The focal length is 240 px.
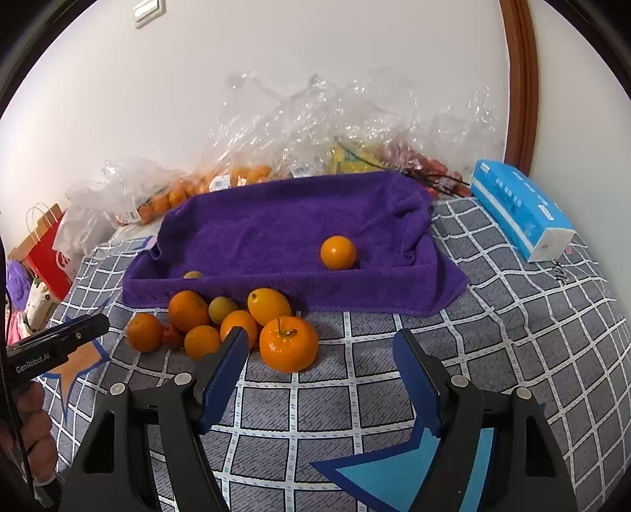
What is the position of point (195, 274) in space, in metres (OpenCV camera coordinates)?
(-0.132, 0.007, 0.235)

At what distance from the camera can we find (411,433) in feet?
0.405

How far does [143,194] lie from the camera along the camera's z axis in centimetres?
33.8

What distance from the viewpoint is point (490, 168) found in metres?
0.250

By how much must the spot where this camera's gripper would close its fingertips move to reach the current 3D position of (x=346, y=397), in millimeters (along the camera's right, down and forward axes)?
(18, 54, 23)

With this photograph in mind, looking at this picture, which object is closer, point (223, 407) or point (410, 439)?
point (223, 407)

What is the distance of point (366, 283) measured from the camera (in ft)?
0.632

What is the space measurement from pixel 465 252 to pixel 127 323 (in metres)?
0.407

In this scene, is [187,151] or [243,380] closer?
[243,380]

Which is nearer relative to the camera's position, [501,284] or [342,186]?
[501,284]

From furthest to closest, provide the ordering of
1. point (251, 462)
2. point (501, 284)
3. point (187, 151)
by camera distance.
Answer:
point (187, 151), point (501, 284), point (251, 462)

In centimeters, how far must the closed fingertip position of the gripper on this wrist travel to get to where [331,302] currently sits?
7.7

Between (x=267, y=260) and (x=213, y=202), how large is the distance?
17.7 centimetres

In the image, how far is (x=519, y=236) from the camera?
0.703 feet

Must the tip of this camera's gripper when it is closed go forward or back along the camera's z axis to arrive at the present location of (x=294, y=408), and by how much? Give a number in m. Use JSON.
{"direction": "forward", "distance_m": 0.020}

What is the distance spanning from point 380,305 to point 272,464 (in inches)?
5.92

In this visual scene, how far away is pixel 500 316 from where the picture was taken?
16.8 cm

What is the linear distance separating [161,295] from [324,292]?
0.176 metres

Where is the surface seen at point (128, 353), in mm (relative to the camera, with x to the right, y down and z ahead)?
(-203, 91, 186)

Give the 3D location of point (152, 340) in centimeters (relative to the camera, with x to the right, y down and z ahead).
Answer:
(-16.2, 7.0, 18.5)

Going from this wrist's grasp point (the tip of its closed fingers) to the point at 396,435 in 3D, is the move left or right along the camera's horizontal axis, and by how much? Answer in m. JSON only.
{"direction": "right", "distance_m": 0.049}

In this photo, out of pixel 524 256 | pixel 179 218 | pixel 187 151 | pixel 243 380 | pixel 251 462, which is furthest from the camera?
pixel 187 151

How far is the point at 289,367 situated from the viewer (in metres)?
0.158

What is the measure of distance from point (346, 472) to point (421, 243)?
0.653 ft

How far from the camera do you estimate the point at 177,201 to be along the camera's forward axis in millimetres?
426

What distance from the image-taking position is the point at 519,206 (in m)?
0.208

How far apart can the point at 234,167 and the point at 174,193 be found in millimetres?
148
